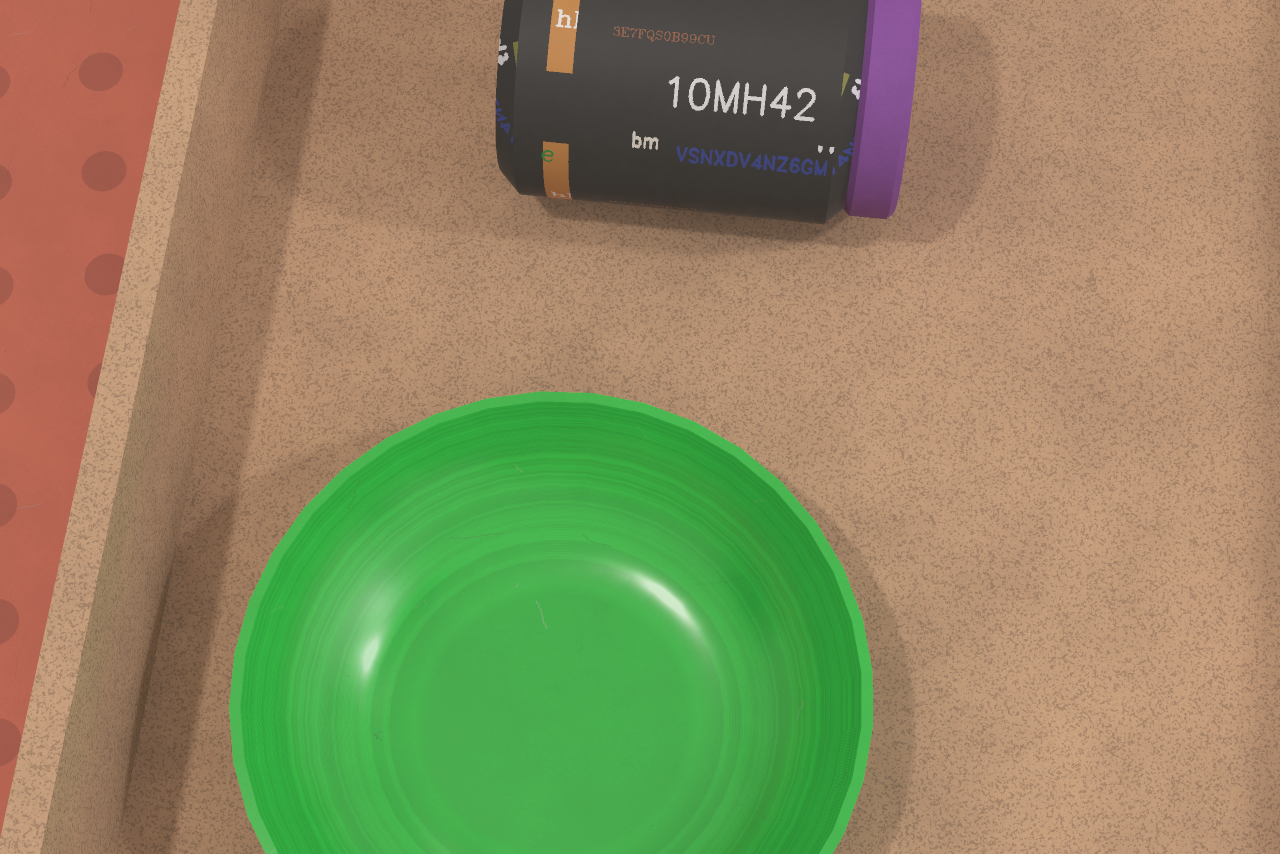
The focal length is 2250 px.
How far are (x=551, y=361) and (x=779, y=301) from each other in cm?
7.2

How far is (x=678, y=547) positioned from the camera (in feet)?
2.111

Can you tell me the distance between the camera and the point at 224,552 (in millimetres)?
656

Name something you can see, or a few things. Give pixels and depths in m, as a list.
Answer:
- jar (709,104): 0.627 m

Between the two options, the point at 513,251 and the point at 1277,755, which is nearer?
the point at 1277,755

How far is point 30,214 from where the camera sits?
2.292 ft

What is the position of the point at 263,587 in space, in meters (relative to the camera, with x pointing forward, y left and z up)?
(0.613, 0.103, -0.044)

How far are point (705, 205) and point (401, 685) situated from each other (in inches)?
6.45

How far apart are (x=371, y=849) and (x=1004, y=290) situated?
25.2cm

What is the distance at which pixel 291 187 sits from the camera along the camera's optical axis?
0.698 metres

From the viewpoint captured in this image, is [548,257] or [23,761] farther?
[548,257]

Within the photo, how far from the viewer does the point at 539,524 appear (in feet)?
2.127

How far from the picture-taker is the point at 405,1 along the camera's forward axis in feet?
2.368

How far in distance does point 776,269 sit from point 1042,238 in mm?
82

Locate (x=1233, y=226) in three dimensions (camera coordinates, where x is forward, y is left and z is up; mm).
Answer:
(691, -182, 62)

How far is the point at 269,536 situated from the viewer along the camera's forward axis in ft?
2.156

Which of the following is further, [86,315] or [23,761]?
[86,315]

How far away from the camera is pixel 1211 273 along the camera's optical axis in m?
0.685
